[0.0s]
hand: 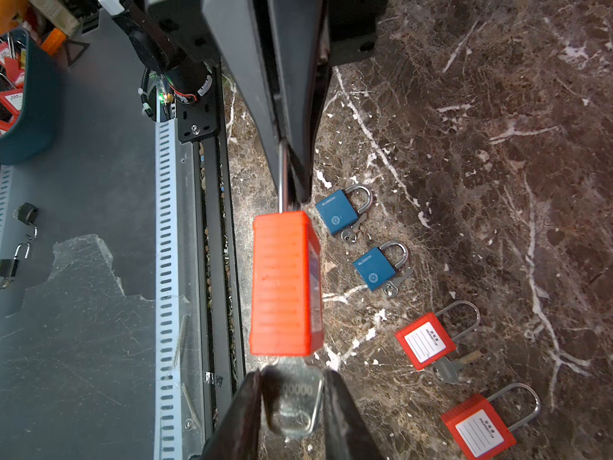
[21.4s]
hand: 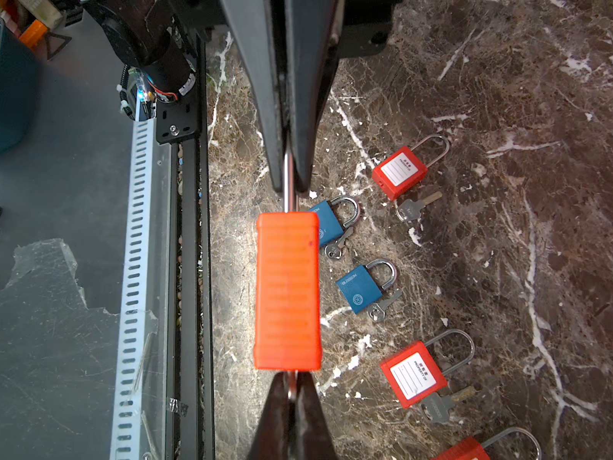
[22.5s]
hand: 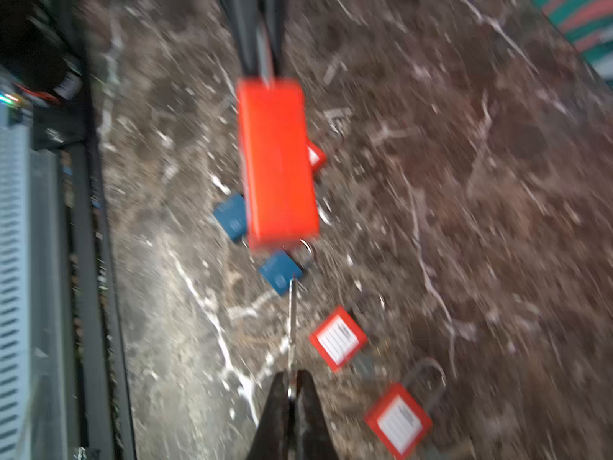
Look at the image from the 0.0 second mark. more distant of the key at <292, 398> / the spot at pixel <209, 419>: the spot at pixel <209, 419>
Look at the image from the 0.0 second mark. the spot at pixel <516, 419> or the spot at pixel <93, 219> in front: the spot at pixel <516, 419>
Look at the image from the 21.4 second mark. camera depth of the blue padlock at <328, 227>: 0.298 m
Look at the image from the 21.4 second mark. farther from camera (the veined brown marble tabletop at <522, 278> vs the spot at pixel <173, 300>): the spot at pixel <173, 300>
